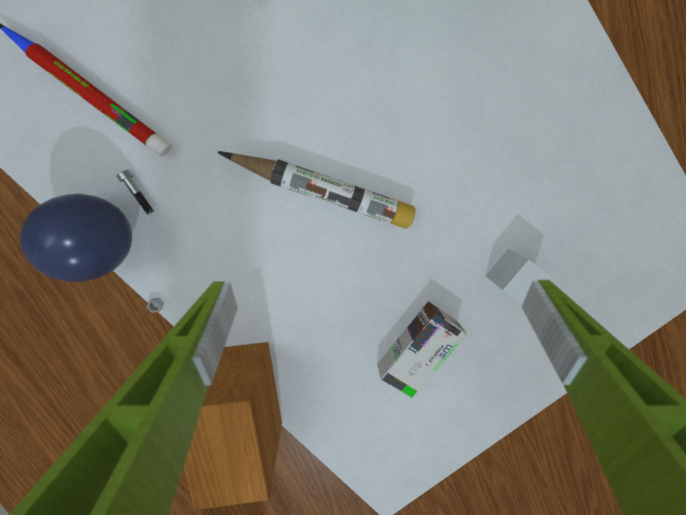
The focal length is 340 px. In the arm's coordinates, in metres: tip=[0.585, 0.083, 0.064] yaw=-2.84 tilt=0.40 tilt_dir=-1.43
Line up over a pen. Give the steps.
Pen: pixel (89, 92)
Spot straight below the gripper: (352, 219)
Error right in the image ≈ -0.169 m
Error up in the image ≈ 0.088 m
Image right, in the arm's axes = (cos(yaw), sin(yaw)) = (cos(-2.84), sin(-2.84)) = (-0.955, -0.297)
Image up, in the arm's axes = (-sin(yaw), cos(yaw)) = (0.297, -0.955)
Move = error right * image right + error up * image up = -0.169 * (-0.955, -0.297) + 0.088 * (0.297, -0.955) = (0.188, -0.034) m
New position = tip + move = (0.585, 0.083) + (0.188, -0.034) = (0.773, 0.049) m
Length of the move = sqrt(0.188^2 + (-0.034)^2) = 0.191 m
Lined up to begin with (within 0.02 m)? 0.191 >= 0.02, so no
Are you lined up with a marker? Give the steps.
Marker: pixel (328, 189)
Spot straight below the gripper: (352, 219)
Error right in the image ≈ -0.019 m
Error up in the image ≈ 0.025 m
Image right, in the arm's axes = (cos(yaw), sin(yaw)) = (cos(-2.84), sin(-2.84)) = (-0.955, -0.297)
Image up, in the arm's axes = (-sin(yaw), cos(yaw)) = (0.297, -0.955)
Move = error right * image right + error up * image up = -0.019 * (-0.955, -0.297) + 0.025 * (0.297, -0.955) = (0.026, -0.018) m
New position = tip + move = (0.585, 0.083) + (0.026, -0.018) = (0.611, 0.065) m
Length of the move = sqrt(0.026^2 + (-0.018)^2) = 0.032 m
Lined up (within 0.02 m)? 0.032 >= 0.02, so no
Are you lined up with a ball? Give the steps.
Ball: pixel (75, 237)
Spot straight below the gripper: (352, 219)
Error right in the image ≈ -0.165 m
Error up in the image ≈ 0.003 m
Image right, in the arm's axes = (cos(yaw), sin(yaw)) = (cos(-2.84), sin(-2.84)) = (-0.955, -0.297)
Image up, in the arm's axes = (-sin(yaw), cos(yaw)) = (0.297, -0.955)
Move = error right * image right + error up * image up = -0.165 * (-0.955, -0.297) + 0.003 * (0.297, -0.955) = (0.158, 0.046) m
New position = tip + move = (0.585, 0.083) + (0.158, 0.046) = (0.743, 0.129) m
Length of the move = sqrt(0.158^2 + 0.046^2) = 0.165 m
Lined up (within 0.02 m)? 0.165 >= 0.02, so no
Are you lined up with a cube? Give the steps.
Cube: pixel (516, 275)
Spot straight below the gripper: (352, 219)
Error right in the image ≈ 0.115 m
Error up in the image ≈ -0.038 m
Image right, in the arm's axes = (cos(yaw), sin(yaw)) = (cos(-2.84), sin(-2.84)) = (-0.955, -0.297)
Image up, in the arm's axes = (-sin(yaw), cos(yaw)) = (0.297, -0.955)
Move = error right * image right + error up * image up = 0.115 * (-0.955, -0.297) + (-0.038) * (0.297, -0.955) = (-0.121, 0.002) m
New position = tip + move = (0.585, 0.083) + (-0.121, 0.002) = (0.464, 0.085) m
Length of the move = sqrt((-0.121)^2 + 0.002^2) = 0.121 m
Lined up (within 0.02 m)? 0.121 >= 0.02, so no
